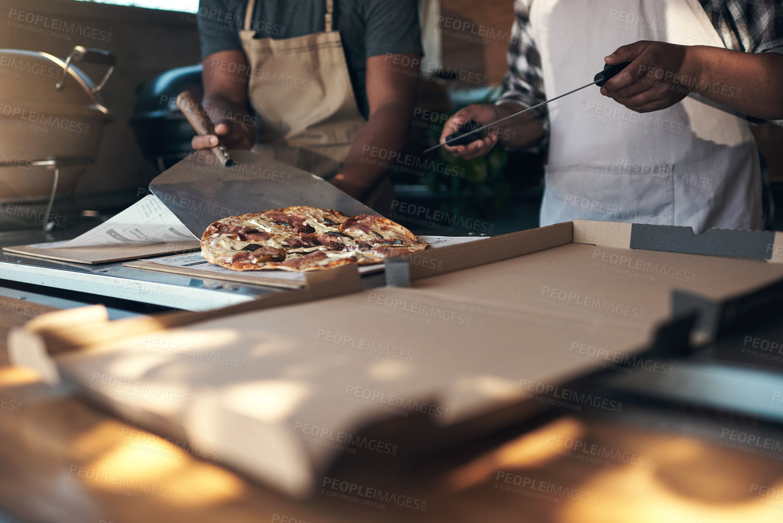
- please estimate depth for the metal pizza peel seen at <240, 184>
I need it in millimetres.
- Approximately 1134 millimetres.
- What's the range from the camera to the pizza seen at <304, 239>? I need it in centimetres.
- 101.7 centimetres or so.
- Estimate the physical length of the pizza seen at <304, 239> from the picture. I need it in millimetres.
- I make the pizza seen at <304, 239> about 285 millimetres.
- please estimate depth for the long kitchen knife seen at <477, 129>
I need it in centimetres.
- 104.9 centimetres.
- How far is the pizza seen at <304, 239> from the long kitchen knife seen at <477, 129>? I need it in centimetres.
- Roughly 26.9 centimetres in a straight line.
